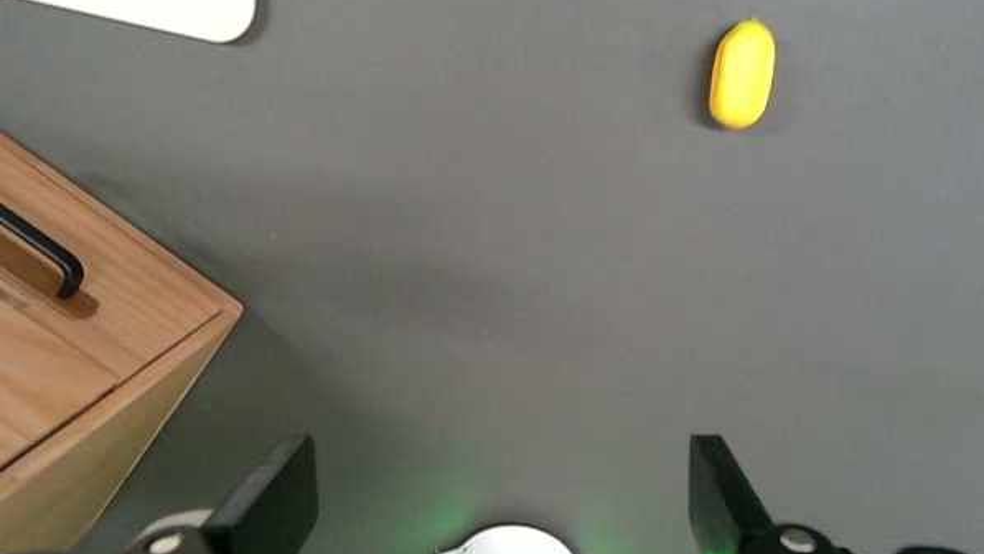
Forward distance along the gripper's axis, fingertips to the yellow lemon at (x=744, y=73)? 14.3 inches
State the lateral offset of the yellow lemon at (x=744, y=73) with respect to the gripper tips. right by 6.8 inches
